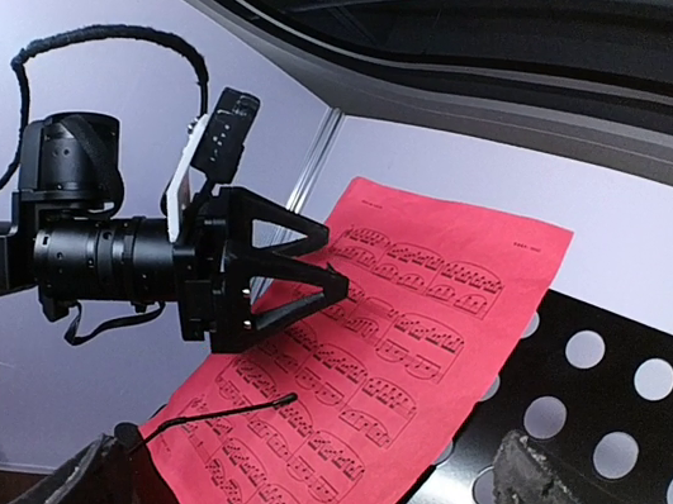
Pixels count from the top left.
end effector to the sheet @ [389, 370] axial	0.134 meters
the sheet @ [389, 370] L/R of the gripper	right
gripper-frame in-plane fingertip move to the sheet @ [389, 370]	right 0.050 meters and down 0.089 meters
